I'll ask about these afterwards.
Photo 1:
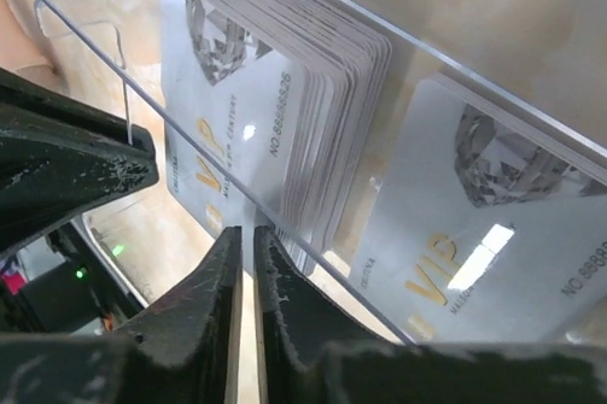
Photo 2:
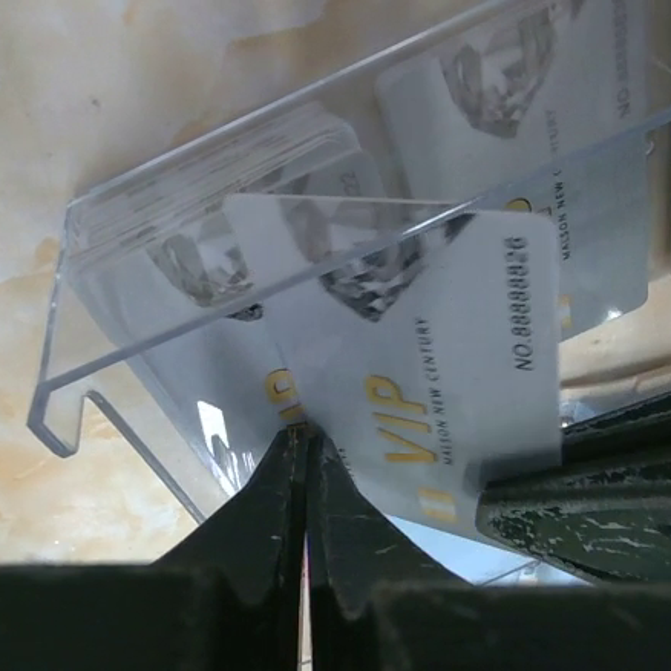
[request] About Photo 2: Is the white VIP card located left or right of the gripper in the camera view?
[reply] Right.
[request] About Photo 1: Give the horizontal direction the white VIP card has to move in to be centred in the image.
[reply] Left.
